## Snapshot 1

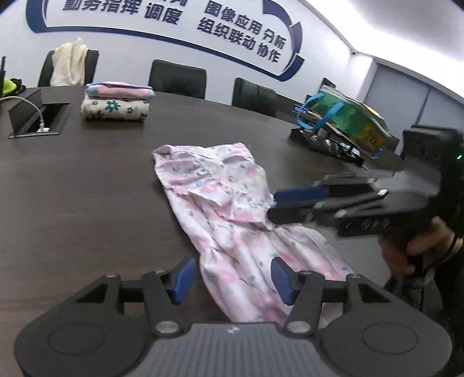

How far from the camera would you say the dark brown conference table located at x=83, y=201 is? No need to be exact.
0.20 metres
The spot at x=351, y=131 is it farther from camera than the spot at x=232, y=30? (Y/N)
N
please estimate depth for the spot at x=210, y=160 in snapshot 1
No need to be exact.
0.30 metres
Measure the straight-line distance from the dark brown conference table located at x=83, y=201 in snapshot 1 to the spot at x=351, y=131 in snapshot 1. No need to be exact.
0.88 metres
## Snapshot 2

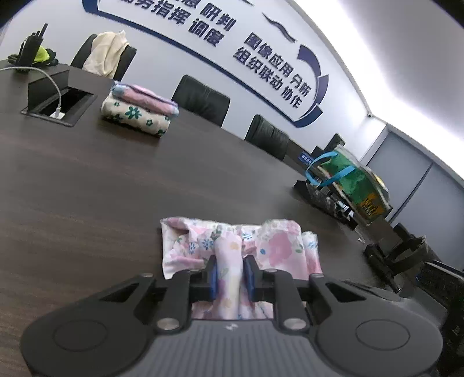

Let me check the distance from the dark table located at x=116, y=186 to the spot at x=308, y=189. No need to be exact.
0.82 metres
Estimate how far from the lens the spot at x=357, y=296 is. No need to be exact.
0.08 metres
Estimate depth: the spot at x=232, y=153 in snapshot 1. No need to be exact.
0.35 metres
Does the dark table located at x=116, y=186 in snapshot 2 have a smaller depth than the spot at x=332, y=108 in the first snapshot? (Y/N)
Y
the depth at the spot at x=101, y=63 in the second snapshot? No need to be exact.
1.08 metres
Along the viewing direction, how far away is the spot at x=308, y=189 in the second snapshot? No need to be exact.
0.90 metres
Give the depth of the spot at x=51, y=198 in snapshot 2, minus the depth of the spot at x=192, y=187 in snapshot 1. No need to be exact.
-0.11 metres
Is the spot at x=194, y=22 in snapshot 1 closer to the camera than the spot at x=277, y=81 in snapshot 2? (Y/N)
Y
